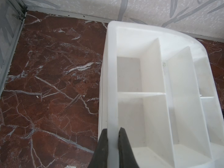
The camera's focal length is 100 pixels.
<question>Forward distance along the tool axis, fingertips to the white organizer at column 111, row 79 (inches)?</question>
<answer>About 0.7 in</answer>
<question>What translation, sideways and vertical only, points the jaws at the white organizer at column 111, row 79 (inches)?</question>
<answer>0.1 in left, then 1.7 in up</answer>
